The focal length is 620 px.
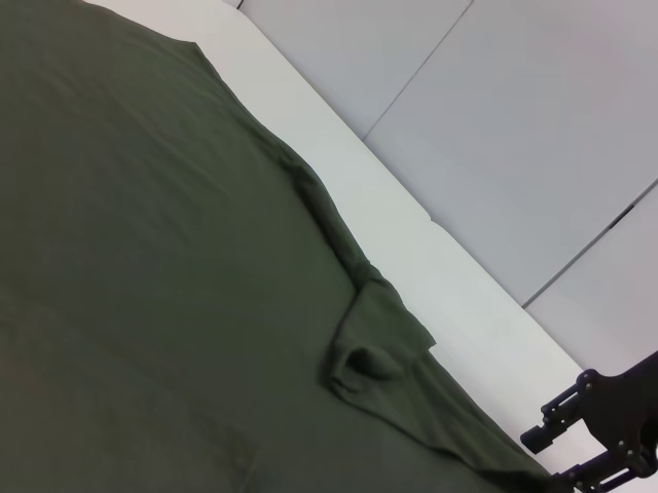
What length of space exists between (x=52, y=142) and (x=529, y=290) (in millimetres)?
666

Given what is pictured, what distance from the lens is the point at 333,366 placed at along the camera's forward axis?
43.9cm

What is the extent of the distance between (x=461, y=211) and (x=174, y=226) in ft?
1.908

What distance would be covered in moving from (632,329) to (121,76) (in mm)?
682

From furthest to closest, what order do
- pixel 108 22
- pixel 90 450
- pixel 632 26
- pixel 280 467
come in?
1. pixel 632 26
2. pixel 108 22
3. pixel 280 467
4. pixel 90 450

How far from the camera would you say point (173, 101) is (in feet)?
2.081

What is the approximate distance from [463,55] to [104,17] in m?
0.515

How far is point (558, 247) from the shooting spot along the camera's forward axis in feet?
2.831

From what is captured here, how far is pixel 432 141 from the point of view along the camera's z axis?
3.176 ft

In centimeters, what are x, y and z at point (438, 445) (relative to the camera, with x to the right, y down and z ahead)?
(8.4, 14.0, 45.2)

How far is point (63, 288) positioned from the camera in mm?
335

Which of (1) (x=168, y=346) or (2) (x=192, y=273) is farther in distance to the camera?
(2) (x=192, y=273)

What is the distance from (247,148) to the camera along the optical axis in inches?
26.29

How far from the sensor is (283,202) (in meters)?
0.616

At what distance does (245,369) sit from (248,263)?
11.8 cm

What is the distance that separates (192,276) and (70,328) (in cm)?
11.2

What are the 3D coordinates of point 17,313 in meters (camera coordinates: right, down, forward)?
(-0.145, 0.030, 0.303)

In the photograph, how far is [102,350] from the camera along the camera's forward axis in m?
0.319

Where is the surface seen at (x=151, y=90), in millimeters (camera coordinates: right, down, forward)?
(-167, -157, 620)

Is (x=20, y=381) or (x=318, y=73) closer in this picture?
(x=20, y=381)

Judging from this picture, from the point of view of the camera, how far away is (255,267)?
48.2cm

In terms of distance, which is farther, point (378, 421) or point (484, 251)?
point (484, 251)

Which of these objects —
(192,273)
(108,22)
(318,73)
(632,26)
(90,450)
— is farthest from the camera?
(318,73)
